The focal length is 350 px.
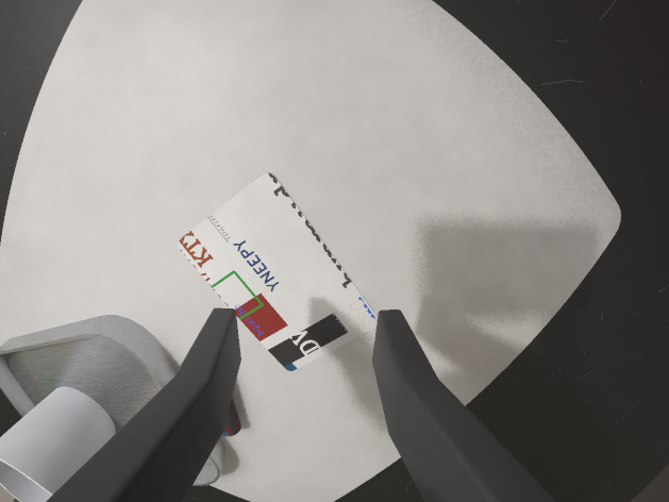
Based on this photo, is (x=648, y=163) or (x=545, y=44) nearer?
(x=545, y=44)

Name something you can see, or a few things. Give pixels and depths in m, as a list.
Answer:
- card (278, 274): 0.150 m
- cup (48, 446): 0.122 m
- tray (92, 371): 0.166 m

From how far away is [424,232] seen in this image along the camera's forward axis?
14.7cm

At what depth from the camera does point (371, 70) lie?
4.80 inches

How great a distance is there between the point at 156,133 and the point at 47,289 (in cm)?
11.6

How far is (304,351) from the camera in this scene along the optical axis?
16.5 cm

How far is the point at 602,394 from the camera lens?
0.203m

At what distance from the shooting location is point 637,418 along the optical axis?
229mm

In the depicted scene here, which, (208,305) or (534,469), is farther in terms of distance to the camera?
(534,469)

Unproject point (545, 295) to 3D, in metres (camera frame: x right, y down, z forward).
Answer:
(0.113, 0.023, 0.162)

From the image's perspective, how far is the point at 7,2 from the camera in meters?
0.090

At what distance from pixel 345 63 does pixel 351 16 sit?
2.0cm

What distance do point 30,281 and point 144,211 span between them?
0.099 metres

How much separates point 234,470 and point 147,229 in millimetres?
178

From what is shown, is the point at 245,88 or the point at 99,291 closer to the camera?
the point at 245,88

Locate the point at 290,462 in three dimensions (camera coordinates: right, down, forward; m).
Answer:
(-0.026, 0.140, 0.200)

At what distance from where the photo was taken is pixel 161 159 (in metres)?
0.129

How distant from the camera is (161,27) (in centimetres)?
10.9
